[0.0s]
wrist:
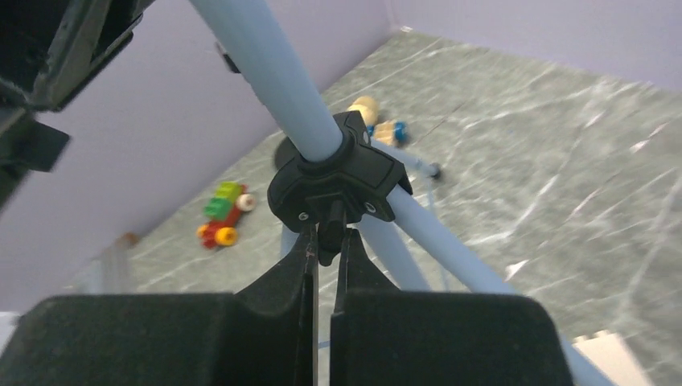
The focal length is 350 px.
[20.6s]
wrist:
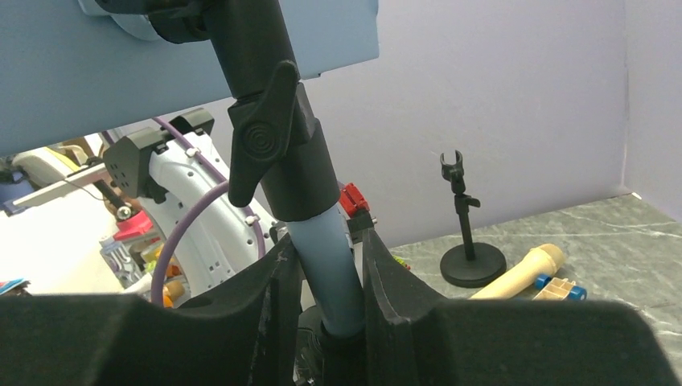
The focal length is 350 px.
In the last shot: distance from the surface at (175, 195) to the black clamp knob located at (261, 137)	32 cm
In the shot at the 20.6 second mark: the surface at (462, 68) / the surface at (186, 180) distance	54 cm
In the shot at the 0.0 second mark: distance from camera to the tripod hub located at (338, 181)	14 cm
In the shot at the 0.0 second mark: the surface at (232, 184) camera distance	56 cm
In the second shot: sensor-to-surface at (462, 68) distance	66 cm
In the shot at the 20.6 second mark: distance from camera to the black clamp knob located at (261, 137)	10 cm
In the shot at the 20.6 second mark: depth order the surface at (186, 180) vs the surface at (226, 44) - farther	the surface at (186, 180)
